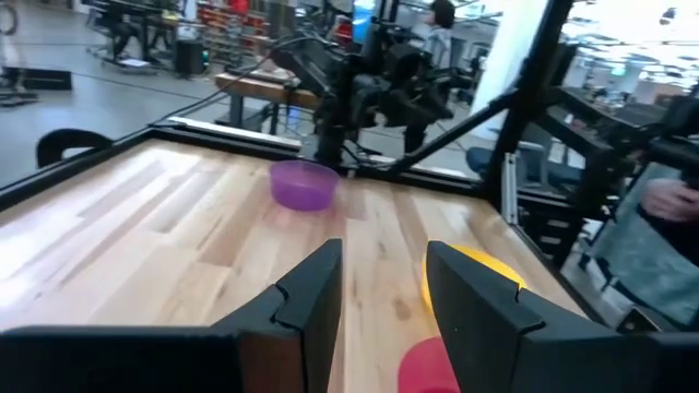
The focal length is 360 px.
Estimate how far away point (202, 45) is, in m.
4.46
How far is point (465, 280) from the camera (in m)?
0.08
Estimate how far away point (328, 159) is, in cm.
77.2
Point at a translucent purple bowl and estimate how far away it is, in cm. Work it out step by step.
Pixel: (304, 194)
Endpoints: (271, 177), (333, 194)
Span in the image = sqrt((333 - 271)**2 + (194 - 177)**2) = 64 px
Actual span ~ 10.7 cm
Distance from the camera = focal length * actual span / span in the image = 360 * 10.7 / 64 = 60.2 cm
